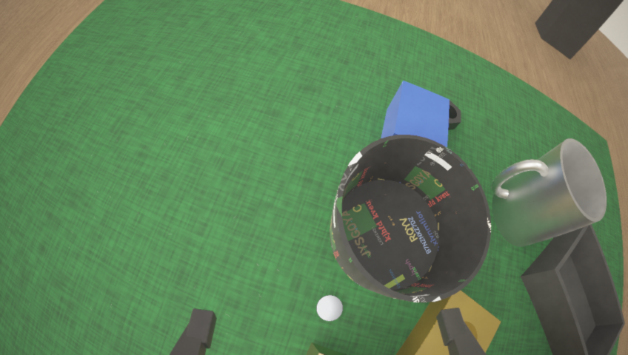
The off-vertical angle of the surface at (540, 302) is 0 degrees.
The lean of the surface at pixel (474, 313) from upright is 90 degrees.
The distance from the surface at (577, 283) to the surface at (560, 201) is 8 inches.
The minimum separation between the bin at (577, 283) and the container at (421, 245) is 4 inches.
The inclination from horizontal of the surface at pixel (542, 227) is 89 degrees.
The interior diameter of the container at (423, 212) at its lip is 5 inches.
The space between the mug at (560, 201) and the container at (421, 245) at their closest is 2 inches.
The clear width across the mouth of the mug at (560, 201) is 3 inches.
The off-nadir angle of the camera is 24 degrees.
